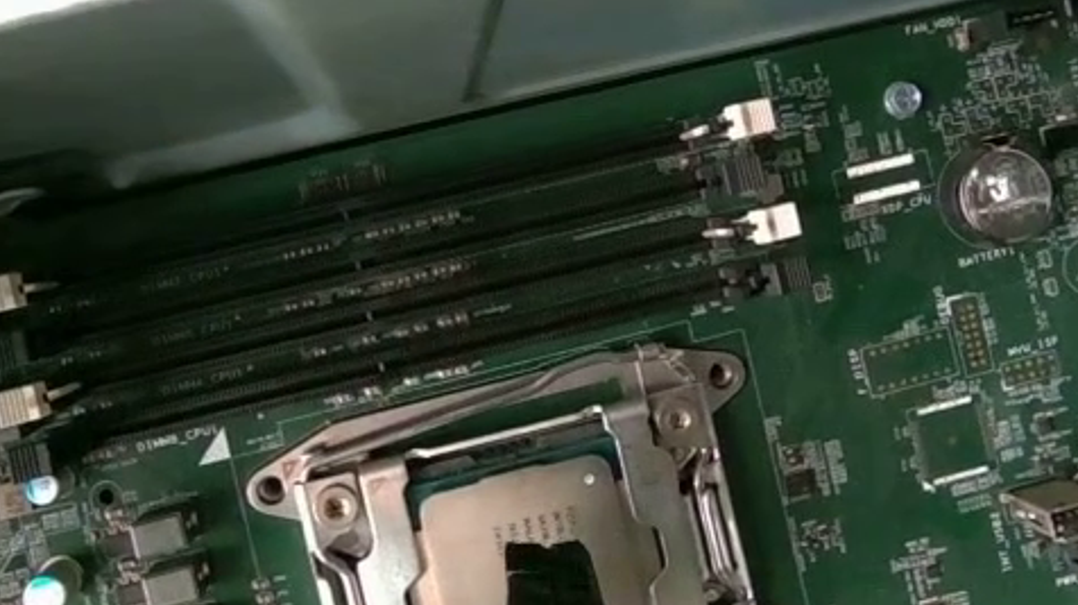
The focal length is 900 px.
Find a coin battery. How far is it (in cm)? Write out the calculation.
Location: (1004, 193)
Endpoints: (952, 196), (1051, 196)
Size in pixels = 1051 - 952 = 99 px
Real size ≈ 2.1 cm
Depth = focal length · real size / size in pixels = 900 · 2.1 / 99 = 19.1 cm
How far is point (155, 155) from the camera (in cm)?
17.2
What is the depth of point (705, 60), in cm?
18.6
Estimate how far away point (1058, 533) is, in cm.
17.5
